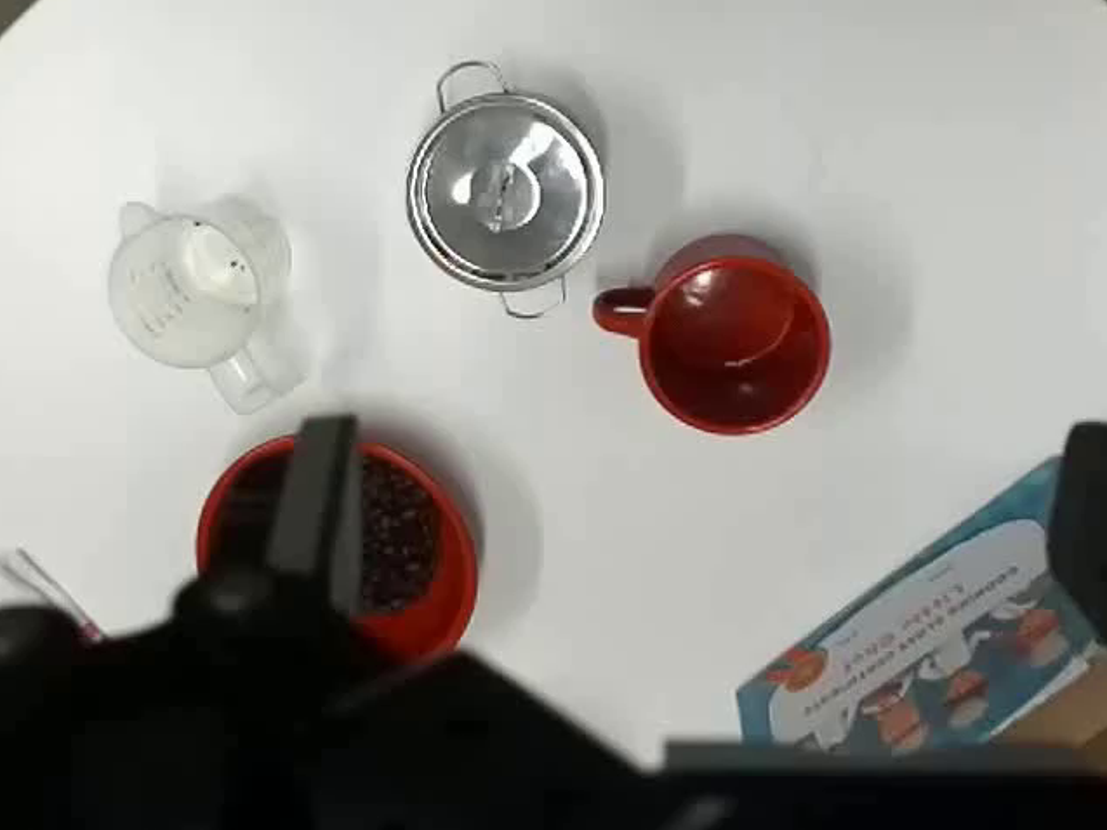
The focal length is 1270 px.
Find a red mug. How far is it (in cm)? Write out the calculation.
Location: (727, 323)
Endpoints: (669, 261), (790, 418)
Apparent span = √((790 − 669)² + (418 − 261)²) = 198 px
True span ≈ 9.9 cm
Depth = focal length × true span ÷ apparent span = 1270 × 9.9 ÷ 198 = 63.5 cm
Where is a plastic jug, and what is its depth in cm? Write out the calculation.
Location: (202, 263)
Endpoints: (113, 315), (274, 299)
Apparent span = √((274 − 113)² + (315 − 299)²) = 162 px
True span ≈ 8.3 cm
Depth = focal length × true span ÷ apparent span = 1270 × 8.3 ÷ 162 = 65.1 cm
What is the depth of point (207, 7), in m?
0.70
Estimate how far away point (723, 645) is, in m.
0.76
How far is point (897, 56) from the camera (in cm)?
64.7
